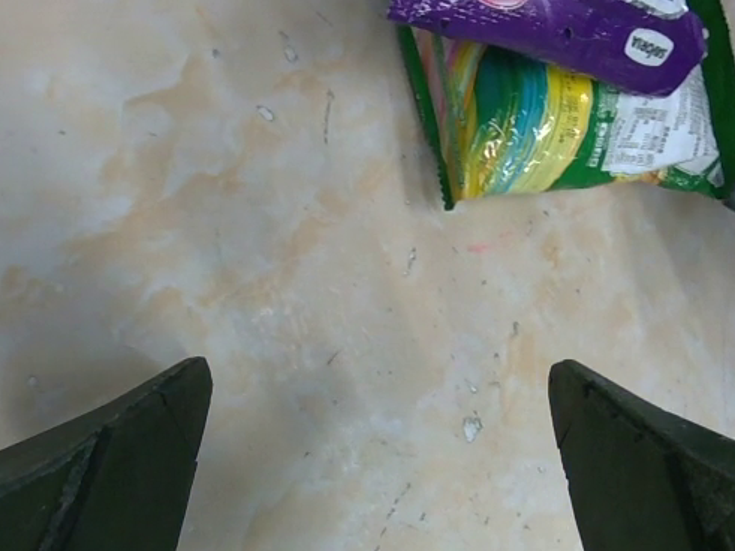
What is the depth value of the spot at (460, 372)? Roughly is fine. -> 21 centimeters
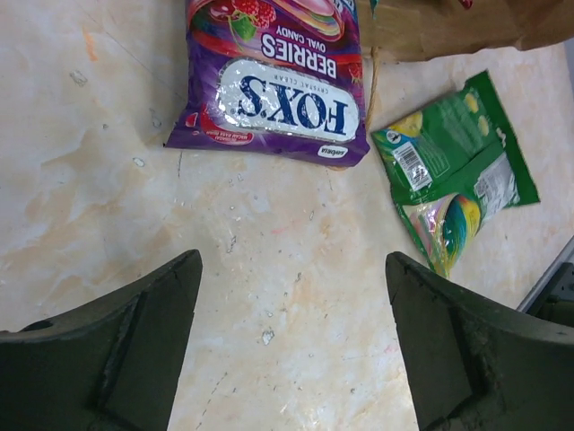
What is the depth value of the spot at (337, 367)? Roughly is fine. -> 25 centimeters
